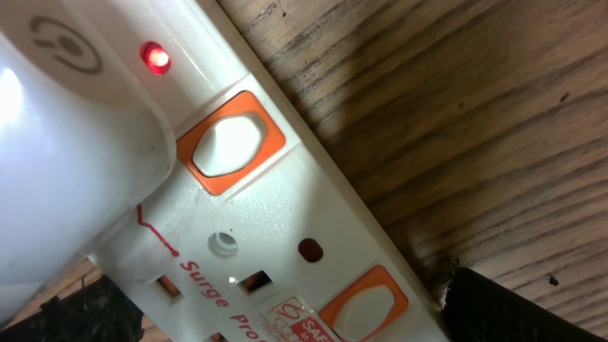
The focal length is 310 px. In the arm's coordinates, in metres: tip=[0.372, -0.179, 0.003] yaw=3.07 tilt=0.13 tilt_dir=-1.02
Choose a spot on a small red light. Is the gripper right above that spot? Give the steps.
Small red light: pixel (155, 56)
Going straight down, the gripper lands at: (300, 282)
Offset right in the image ~ -0.030 m
Offset up in the image ~ 0.065 m
Image right, in the arm's axes = (cos(yaw), sin(yaw)) = (cos(3.07), sin(3.07)) = (-0.997, 0.072)
Image up, in the arm's axes = (-sin(yaw), cos(yaw)) = (-0.072, -0.997)
Move = offset right * image right + offset up * image up = -0.030 * (-0.997, 0.072) + 0.065 * (-0.072, -0.997) = (0.025, -0.067) m
Target = tip + move = (0.372, -0.179) + (0.025, -0.067) = (0.397, -0.246) m
Length of the move = sqrt(0.025**2 + (-0.067)**2) = 0.072 m
Lined up (within 0.02 m)? 0.072 >= 0.02, so no
